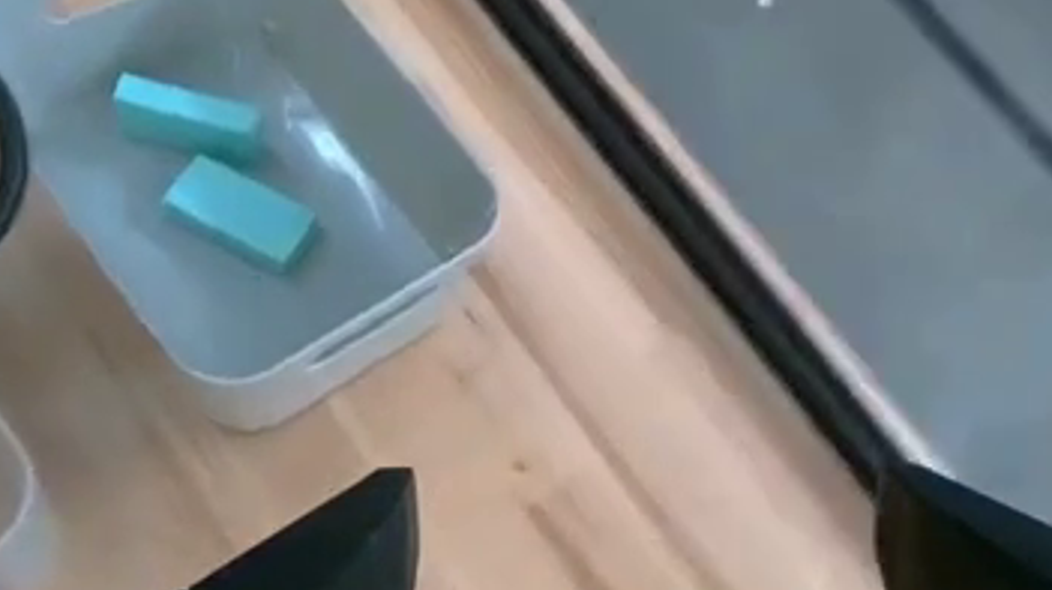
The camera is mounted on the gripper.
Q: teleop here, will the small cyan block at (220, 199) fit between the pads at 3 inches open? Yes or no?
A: yes
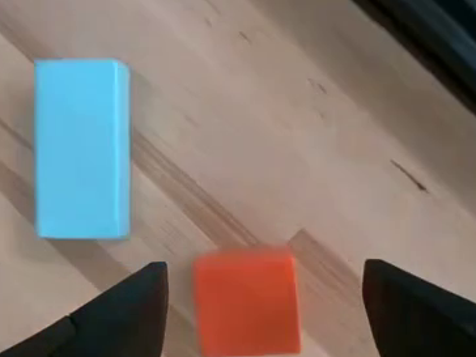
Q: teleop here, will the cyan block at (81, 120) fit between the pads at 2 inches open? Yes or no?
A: yes
